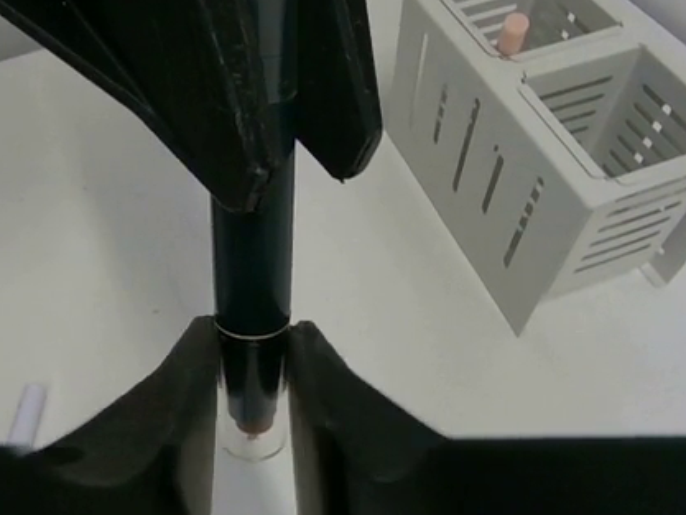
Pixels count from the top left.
teleop check: sideways distance from claw to the white slotted plastic box at (566, 157)?
[A] right: 14.7 cm
[B] left: 14.7 cm
Answer: [A]
If the gripper moves 40 cm in the direction it points, is it still short of the white slotted plastic box at (566, 157), or not?
[A] Yes
[B] No
Answer: [B]
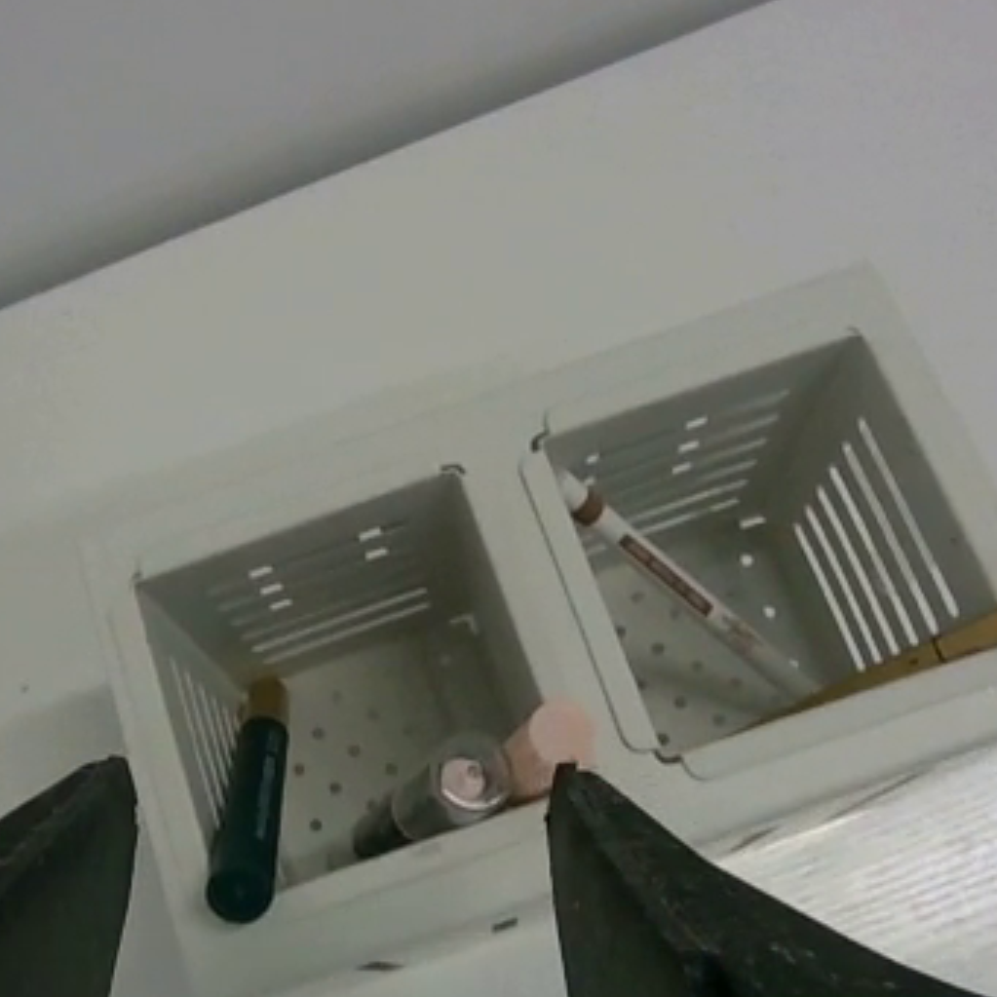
teleop check: sideways distance from claw to the box at (325, 516)?
Answer: Left: 0.7 cm.
If the gripper moves 4 cm in the direction it points, is it still short of the box at (325, 516), or not?
[A] No
[B] Yes
Answer: [B]
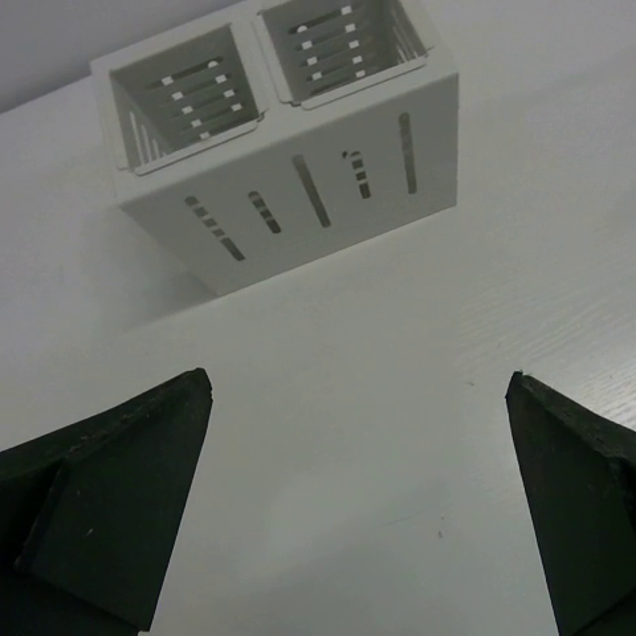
teleop check: sideways distance from claw to the box at (310, 184)?
[A] left: 3.3 cm
[B] right: 3.3 cm
Answer: [A]
If the gripper moves 20 cm in the direction it points, is it still short of the box at (310, 184), or not?
[A] Yes
[B] No
Answer: [B]
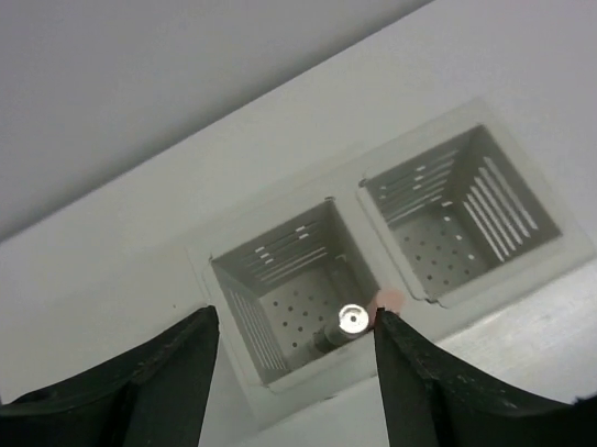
teleop check: sideways distance from claw to the white slotted box at (289, 379)?
Answer: Left: 0.6 cm.
If the gripper moves 5.4 cm in the direction it points, is it still short of the silver-ended stick at (352, 321), or not?
[A] Yes
[B] No
Answer: [B]
